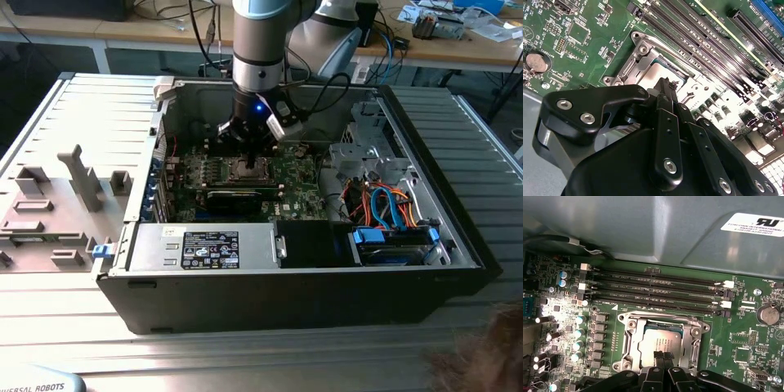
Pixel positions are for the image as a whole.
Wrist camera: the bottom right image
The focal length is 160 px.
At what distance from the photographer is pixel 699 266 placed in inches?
6.66

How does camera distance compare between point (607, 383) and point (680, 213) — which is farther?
point (607, 383)

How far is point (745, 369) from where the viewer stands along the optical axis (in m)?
0.180

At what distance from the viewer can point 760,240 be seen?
0.280 feet

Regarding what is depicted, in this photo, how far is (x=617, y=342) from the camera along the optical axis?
181 millimetres

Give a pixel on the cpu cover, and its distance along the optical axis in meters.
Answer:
(630,337), 0.175 meters

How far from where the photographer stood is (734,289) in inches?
7.03

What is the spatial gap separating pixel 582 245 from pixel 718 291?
0.142 m

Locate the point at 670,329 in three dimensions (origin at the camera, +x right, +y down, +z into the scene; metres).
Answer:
(0.018, 0.036, 0.176)

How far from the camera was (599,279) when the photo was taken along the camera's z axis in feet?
0.581

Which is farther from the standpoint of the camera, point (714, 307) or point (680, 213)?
point (714, 307)

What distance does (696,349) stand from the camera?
6.84 inches

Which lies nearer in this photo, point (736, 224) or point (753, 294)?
point (736, 224)

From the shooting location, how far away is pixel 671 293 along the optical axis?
0.581ft

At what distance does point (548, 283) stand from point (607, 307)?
0.073 meters

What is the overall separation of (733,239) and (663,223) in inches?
1.55

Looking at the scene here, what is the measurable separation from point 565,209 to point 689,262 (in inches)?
4.35

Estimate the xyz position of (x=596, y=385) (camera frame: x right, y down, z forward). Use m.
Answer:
(-0.032, 0.051, 0.091)
